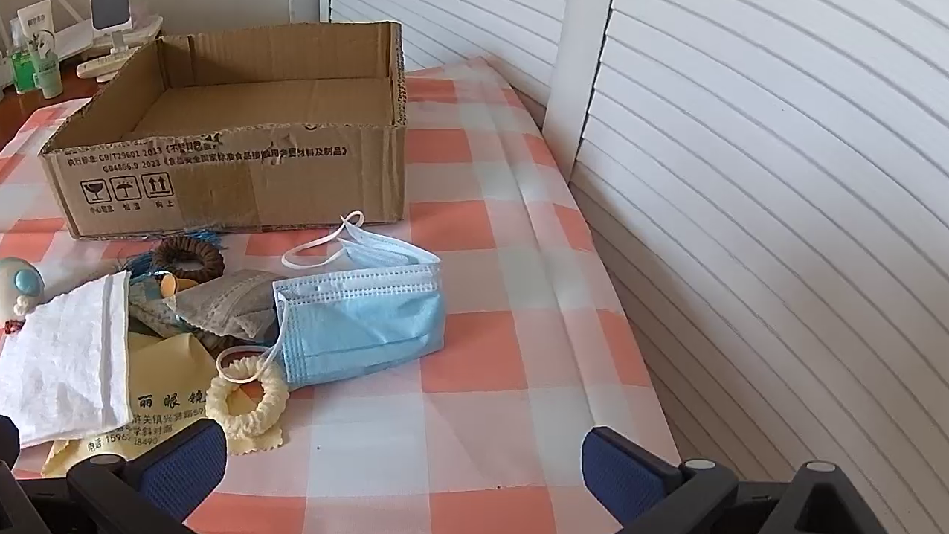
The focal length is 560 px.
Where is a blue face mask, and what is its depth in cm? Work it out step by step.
Pixel: (372, 314)
Edges: (276, 309), (439, 278)
Apparent size = √((439 − 276)² + (309 − 278)²) = 166 px
True size ≈ 8.2 cm
Depth = focal length × true size / apparent size = 560 × 8.2 / 166 = 27.7 cm
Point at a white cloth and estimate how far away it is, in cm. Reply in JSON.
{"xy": [59, 378], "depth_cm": 24.9}
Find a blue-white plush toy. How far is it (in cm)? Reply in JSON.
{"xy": [13, 284], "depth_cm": 28.0}
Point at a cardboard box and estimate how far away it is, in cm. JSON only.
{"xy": [277, 126], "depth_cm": 31.9}
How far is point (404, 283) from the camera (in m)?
0.28
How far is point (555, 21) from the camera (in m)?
0.50
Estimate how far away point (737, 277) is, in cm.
36.1
